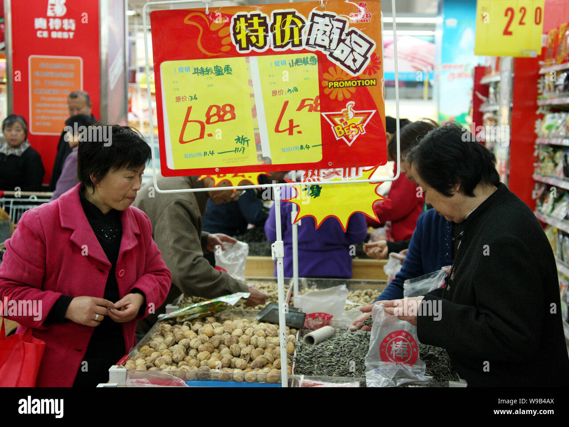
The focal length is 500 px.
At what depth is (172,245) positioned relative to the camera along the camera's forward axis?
246 centimetres

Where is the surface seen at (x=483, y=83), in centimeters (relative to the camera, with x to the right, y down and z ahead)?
(278, -182, 695)

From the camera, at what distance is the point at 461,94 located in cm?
912

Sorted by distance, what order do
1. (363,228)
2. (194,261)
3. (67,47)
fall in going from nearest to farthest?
(194,261)
(363,228)
(67,47)

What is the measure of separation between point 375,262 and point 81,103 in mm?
3561

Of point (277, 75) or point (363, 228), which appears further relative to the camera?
point (363, 228)

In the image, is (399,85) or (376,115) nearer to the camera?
(376,115)

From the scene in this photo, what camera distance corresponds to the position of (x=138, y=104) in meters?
8.81

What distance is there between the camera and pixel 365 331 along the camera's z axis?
229 cm

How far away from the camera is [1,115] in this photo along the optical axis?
24.3 feet

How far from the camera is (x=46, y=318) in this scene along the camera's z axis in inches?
68.9

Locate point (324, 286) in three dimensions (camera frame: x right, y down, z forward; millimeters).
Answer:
(243, 444, 3001)

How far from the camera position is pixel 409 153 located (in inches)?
71.8

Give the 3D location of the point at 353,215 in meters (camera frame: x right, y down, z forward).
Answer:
(0.47, 0.01, 3.36)

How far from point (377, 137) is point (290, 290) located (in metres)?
1.46

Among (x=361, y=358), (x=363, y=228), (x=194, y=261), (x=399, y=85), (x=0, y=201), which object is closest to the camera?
(x=361, y=358)

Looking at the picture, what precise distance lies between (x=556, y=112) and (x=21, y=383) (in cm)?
540

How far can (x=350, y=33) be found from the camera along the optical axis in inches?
62.0

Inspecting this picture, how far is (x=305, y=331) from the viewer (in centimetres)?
244

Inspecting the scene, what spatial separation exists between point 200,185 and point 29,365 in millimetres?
1355

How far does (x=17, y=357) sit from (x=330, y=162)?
1262 mm

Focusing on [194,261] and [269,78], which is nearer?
[269,78]

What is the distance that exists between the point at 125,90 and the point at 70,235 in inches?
199
